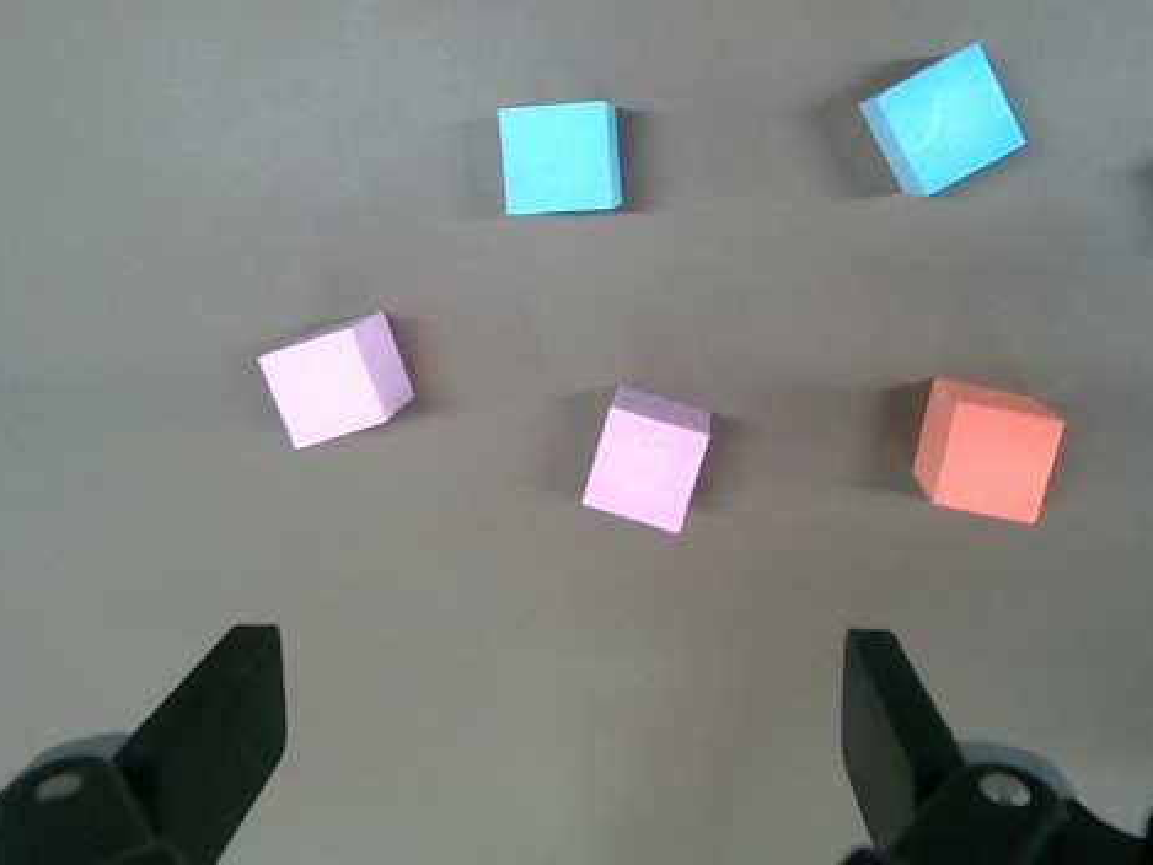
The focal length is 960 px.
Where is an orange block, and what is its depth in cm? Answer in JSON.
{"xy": [989, 438], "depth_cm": 53.3}
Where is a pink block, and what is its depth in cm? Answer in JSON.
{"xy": [338, 382], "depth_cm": 56.3}
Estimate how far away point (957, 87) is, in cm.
50.5
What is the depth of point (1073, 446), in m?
0.593
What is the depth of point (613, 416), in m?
0.553
